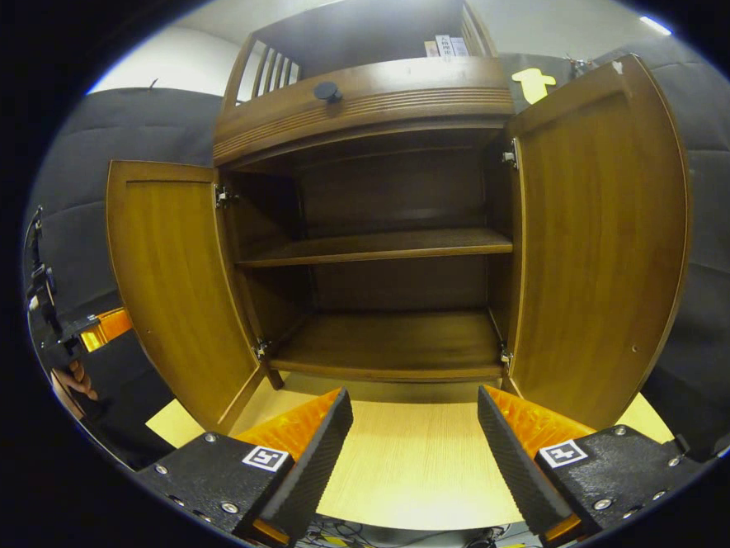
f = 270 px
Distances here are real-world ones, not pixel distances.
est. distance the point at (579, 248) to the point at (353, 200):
55.4 cm
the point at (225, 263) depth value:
44.5 cm
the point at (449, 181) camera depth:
57.4 cm
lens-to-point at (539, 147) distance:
21.3 cm
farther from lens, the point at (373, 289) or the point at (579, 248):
the point at (373, 289)
